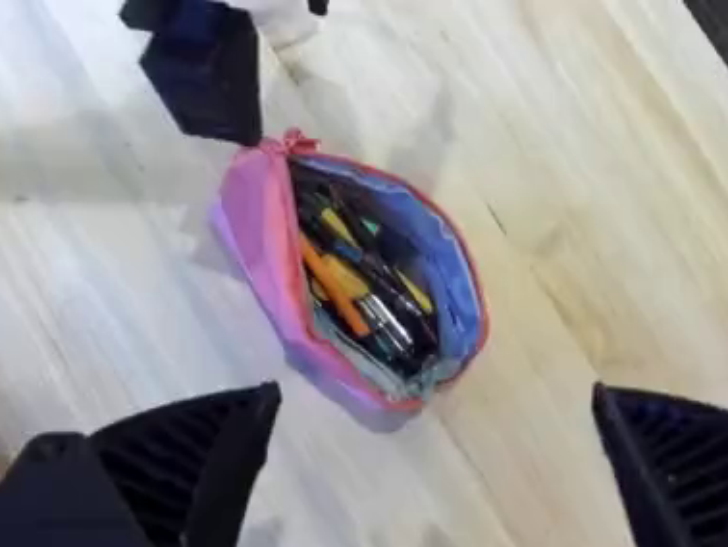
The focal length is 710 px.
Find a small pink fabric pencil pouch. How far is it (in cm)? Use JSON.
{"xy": [257, 224], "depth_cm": 47.5}
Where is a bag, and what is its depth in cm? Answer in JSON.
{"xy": [341, 314], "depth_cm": 49.9}
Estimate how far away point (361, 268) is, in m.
0.507
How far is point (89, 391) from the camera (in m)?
0.475
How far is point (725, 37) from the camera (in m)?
1.886
